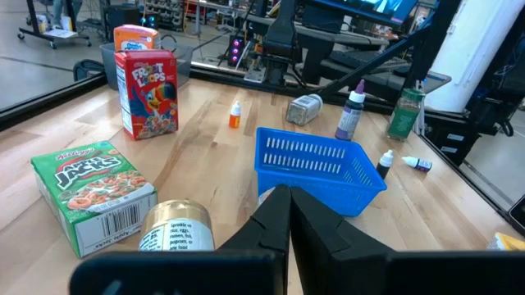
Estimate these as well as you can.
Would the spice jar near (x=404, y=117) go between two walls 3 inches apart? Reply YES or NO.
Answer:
YES
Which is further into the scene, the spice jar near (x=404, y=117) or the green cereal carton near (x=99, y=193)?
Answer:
the spice jar
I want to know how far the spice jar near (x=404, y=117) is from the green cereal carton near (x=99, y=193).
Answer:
60.5 centimetres
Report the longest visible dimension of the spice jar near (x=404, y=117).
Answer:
12.0 centimetres
